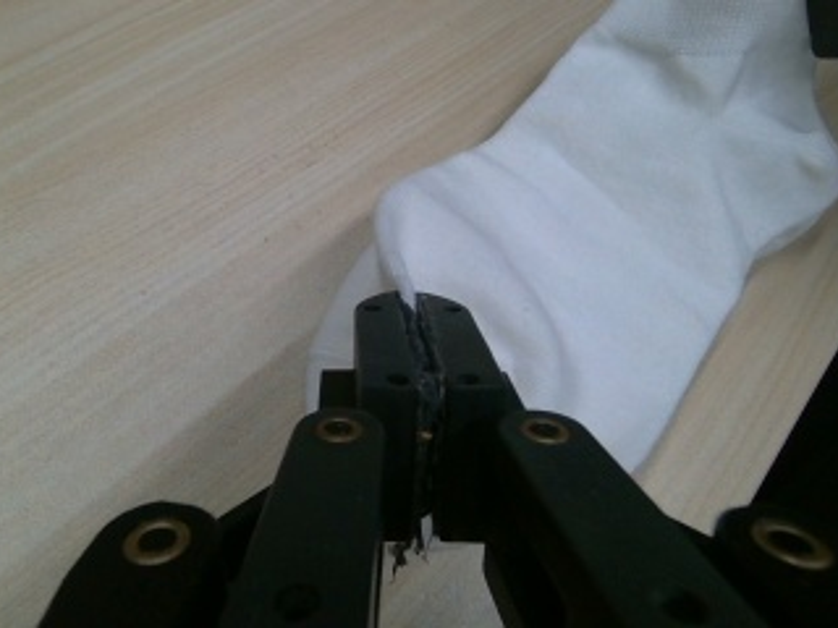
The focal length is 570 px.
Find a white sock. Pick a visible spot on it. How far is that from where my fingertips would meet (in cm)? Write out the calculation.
Where the fingertips would meet: at (407, 352), depth: about 11.4 cm
White sock: at (593, 228), depth: about 15.7 cm
Forward = object depth - fingertip depth = 15.7 - 11.4 = 4.3 cm
Right of the fingertips: about 5.5 cm
Down from the fingertips: about -3.1 cm
Straight-line distance = sqrt(forward^2 + right^2 + down^2) = sqrt(4.3^2 + 5.5^2 + (-3.1)^2) = 7.6 cm
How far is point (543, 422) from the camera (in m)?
0.07
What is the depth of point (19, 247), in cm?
14.0
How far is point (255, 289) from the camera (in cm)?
14.5
